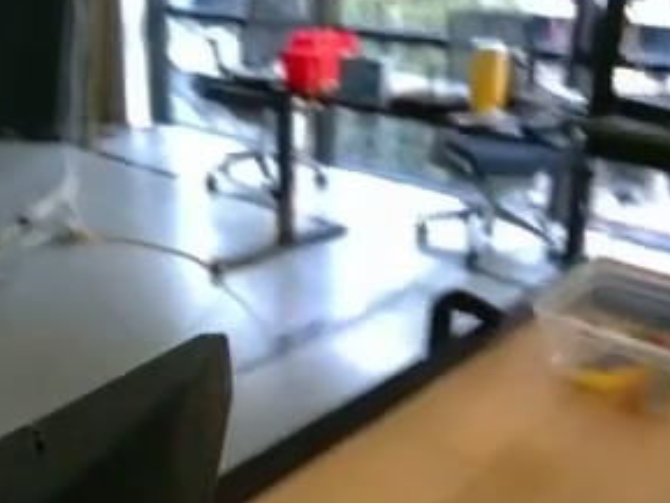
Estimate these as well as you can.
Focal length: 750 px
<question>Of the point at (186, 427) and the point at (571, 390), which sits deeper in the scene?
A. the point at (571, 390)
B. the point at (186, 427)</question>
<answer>A</answer>
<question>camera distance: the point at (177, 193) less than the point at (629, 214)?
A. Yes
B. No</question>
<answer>B</answer>
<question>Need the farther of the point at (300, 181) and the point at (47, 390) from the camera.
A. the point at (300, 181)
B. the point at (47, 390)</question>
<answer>A</answer>
